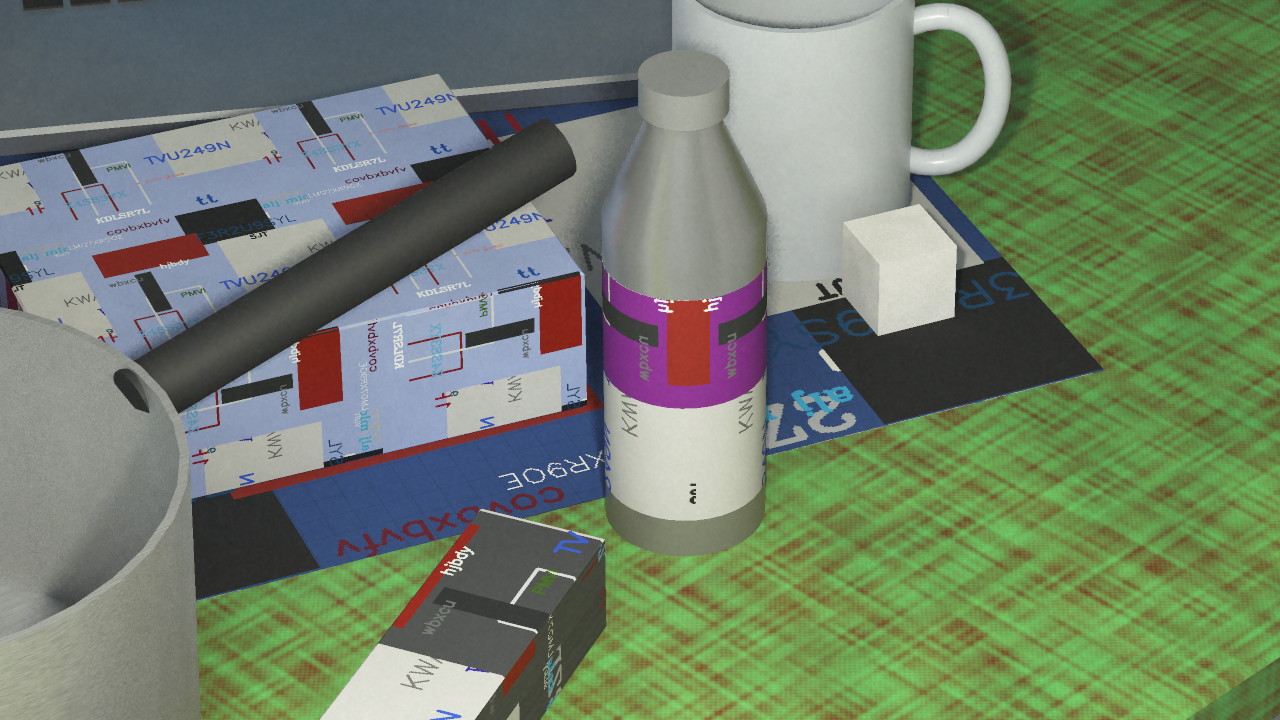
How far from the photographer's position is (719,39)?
1.73 metres

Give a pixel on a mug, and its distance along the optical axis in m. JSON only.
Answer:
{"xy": [834, 110], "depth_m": 1.739}

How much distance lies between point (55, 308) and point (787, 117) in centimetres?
27.7

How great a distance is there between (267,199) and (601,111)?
0.664ft

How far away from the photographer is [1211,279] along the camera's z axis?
1.78m

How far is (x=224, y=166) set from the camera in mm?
1740

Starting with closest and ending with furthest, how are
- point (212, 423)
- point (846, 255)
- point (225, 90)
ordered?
point (212, 423)
point (846, 255)
point (225, 90)

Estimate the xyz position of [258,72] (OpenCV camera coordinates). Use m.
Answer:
(-0.150, -0.113, 1.884)

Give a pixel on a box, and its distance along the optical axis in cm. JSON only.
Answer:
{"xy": [261, 213], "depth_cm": 171.3}

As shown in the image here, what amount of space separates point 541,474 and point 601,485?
0.02 m

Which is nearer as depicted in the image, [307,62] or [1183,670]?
[1183,670]

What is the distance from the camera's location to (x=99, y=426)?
1559 millimetres

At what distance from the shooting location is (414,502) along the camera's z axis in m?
1.67

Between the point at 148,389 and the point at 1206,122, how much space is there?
523 millimetres

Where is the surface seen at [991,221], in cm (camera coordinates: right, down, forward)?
(13.3, -5.2, 181.2)

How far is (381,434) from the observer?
168.3 cm

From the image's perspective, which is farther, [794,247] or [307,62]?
[307,62]

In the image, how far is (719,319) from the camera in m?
1.59

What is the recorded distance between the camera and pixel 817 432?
1698 millimetres
